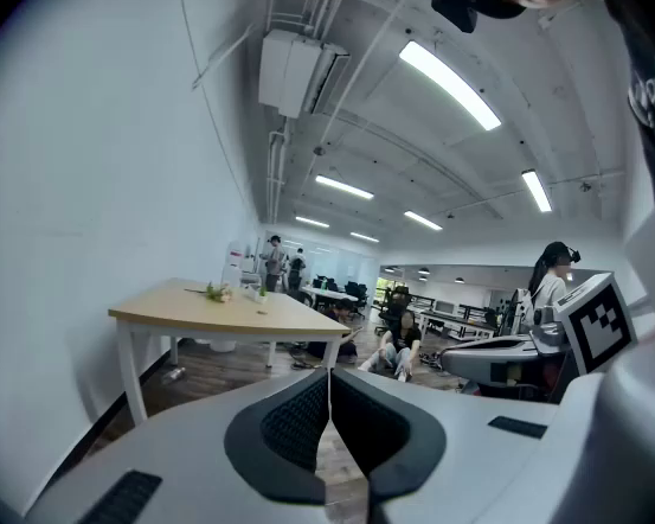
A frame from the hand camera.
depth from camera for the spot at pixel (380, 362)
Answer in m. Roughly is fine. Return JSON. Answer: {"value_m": 2.0}
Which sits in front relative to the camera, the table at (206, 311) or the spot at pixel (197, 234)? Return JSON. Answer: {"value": "table at (206, 311)"}
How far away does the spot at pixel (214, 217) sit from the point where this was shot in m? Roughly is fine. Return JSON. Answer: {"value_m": 2.0}
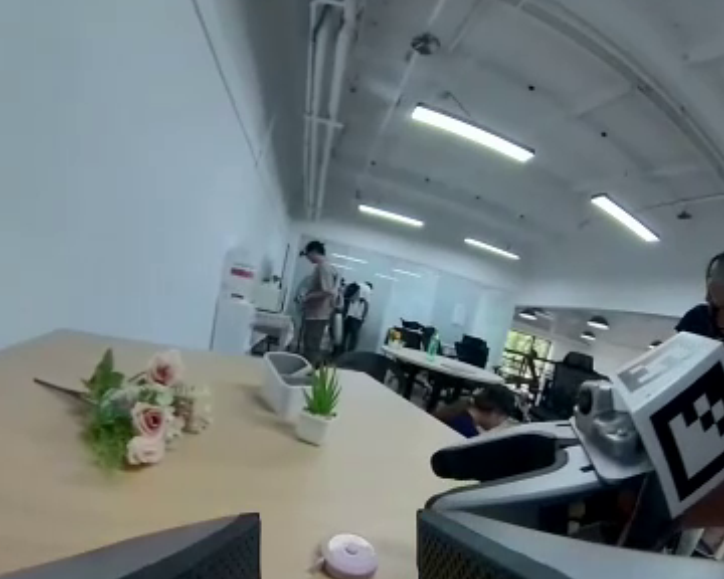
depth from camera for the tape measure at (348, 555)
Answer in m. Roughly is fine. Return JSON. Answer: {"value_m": 0.2}
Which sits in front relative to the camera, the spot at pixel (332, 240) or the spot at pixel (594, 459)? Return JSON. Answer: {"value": "spot at pixel (594, 459)"}
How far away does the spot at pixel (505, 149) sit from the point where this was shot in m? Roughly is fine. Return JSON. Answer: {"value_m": 2.9}
